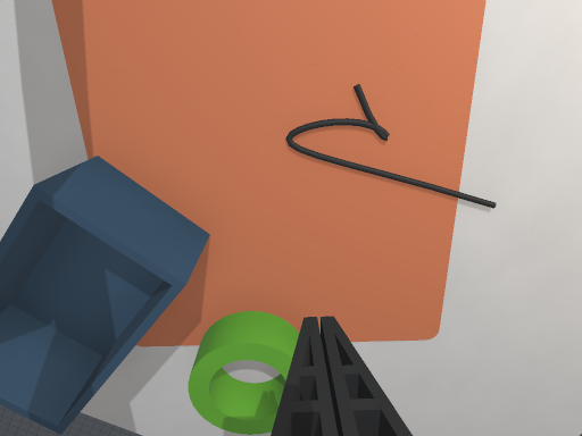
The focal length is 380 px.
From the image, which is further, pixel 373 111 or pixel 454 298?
pixel 454 298

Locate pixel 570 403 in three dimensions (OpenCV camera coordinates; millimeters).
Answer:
(320, 213, 435)

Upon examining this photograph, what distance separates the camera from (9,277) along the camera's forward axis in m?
0.311

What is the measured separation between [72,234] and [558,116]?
1.440ft

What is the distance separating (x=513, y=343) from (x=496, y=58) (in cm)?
28.9

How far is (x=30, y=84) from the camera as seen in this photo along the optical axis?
12.09 inches

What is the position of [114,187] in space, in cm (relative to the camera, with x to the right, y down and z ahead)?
(-14.2, -2.4, 30.6)

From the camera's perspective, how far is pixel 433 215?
34.8 centimetres

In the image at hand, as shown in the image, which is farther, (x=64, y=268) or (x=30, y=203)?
(x=64, y=268)

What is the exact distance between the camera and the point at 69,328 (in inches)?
15.37

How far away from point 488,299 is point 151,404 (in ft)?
1.267

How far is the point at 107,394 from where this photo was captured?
0.430 m

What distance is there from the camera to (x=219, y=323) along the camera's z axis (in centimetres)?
38.3

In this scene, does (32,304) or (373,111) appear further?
(32,304)

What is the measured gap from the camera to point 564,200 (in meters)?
0.344

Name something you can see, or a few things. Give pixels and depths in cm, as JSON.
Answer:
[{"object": "bin", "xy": [84, 285], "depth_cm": 37.1}]

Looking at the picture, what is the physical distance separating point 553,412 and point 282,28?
1.663 ft

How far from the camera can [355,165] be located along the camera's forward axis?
325mm
